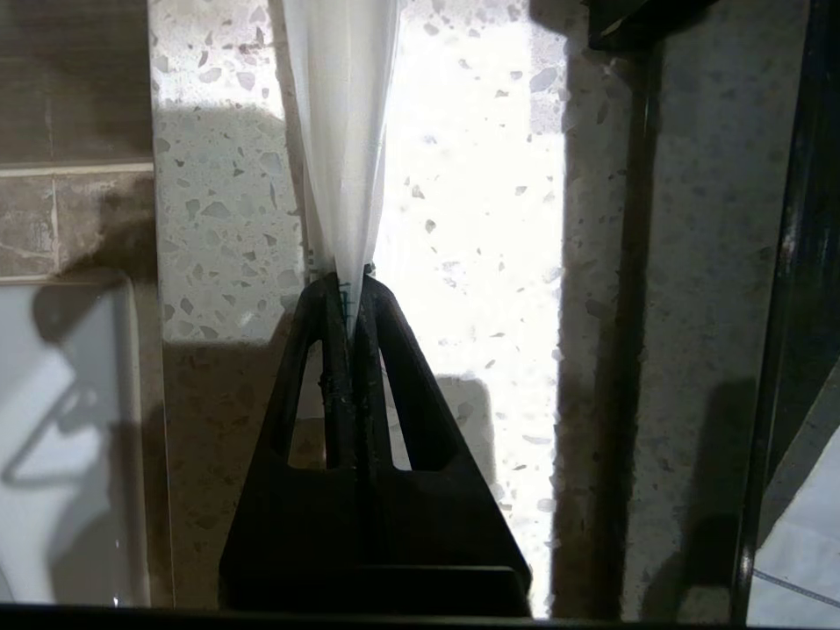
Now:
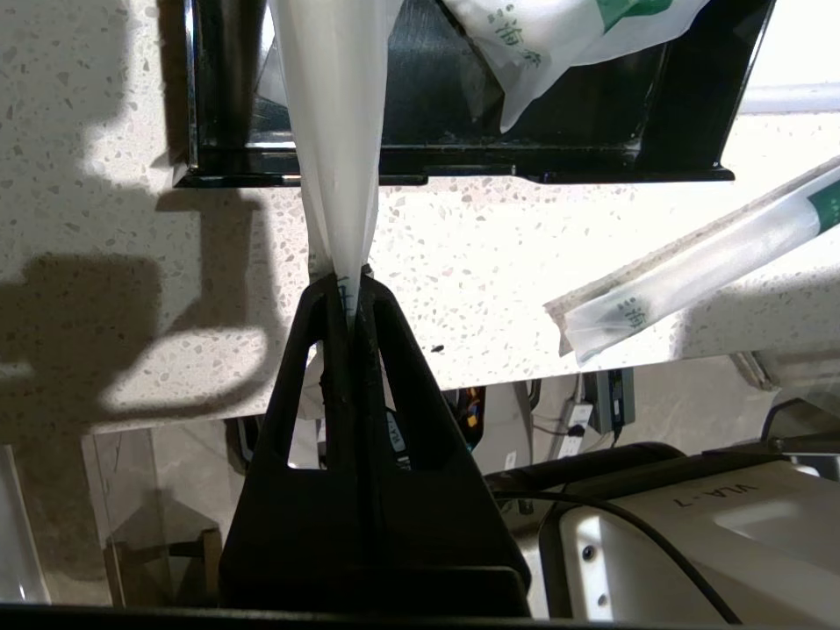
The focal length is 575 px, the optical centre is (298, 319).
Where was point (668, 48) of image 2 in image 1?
out of view
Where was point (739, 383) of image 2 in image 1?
out of view
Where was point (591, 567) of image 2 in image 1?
out of view
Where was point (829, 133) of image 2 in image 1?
out of view
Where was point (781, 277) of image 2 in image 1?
out of view
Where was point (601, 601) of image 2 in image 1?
out of view
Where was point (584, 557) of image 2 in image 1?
out of view
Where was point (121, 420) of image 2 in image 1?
out of view
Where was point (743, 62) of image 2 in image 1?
out of view
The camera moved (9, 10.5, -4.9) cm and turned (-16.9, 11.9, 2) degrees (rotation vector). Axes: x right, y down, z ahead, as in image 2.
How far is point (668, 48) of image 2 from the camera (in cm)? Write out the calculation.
Same point in image 1: out of view, so can't triangulate
Depth ~ 23.3 cm
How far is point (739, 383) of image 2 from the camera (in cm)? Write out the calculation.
Same point in image 1: out of view, so can't triangulate
Depth ~ 146.5 cm
